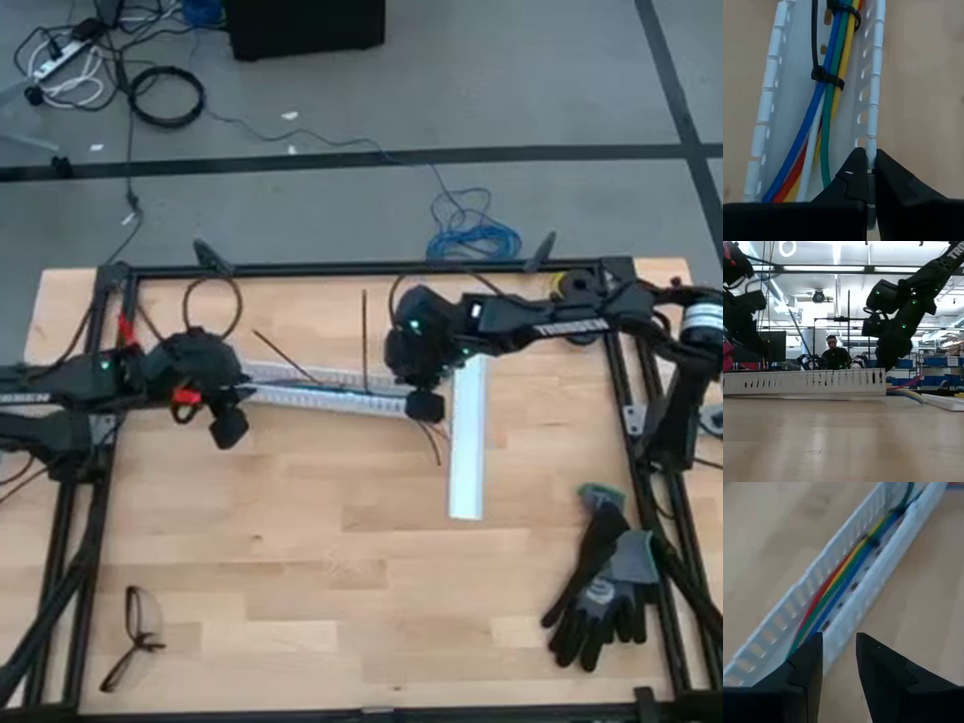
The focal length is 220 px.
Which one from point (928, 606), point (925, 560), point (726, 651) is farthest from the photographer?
point (925, 560)

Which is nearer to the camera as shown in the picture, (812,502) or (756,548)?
(756,548)

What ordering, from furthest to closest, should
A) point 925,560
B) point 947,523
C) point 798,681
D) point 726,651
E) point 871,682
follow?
point 947,523
point 925,560
point 726,651
point 871,682
point 798,681

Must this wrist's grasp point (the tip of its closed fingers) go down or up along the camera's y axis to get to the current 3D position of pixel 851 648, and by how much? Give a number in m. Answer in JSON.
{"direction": "down", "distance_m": 0.021}

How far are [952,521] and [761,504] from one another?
9.62 inches

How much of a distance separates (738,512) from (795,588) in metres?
0.15

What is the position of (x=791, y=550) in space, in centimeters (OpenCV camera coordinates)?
(-6.0, -5.9, 24.4)

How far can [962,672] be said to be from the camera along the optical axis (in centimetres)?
19.3

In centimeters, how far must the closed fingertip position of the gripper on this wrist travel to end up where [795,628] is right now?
10.5

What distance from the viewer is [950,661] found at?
196 mm

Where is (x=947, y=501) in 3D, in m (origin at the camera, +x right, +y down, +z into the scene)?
(0.135, -0.132, 0.297)

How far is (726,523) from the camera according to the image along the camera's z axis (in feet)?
0.84

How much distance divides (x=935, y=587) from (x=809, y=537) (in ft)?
0.49

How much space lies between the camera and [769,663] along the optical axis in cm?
19.0

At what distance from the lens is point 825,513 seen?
275 millimetres

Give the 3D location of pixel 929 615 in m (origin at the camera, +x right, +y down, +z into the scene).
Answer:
(0.082, 0.013, 0.216)

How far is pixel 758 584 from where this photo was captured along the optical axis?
22.1cm

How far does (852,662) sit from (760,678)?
8.2 cm

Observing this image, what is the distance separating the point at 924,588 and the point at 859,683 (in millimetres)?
118

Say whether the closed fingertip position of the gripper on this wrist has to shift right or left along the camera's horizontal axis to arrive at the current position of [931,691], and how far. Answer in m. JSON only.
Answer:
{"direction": "right", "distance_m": 0.021}

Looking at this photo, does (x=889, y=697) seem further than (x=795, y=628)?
No

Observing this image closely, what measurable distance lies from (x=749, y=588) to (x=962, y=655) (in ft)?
0.70

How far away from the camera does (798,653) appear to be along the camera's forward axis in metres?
0.08

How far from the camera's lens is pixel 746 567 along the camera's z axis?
0.23 m

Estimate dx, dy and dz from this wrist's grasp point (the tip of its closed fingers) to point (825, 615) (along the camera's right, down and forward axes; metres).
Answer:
(-0.017, -0.008, 0.098)

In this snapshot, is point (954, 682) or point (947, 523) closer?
point (954, 682)

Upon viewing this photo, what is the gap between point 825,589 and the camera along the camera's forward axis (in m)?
0.22
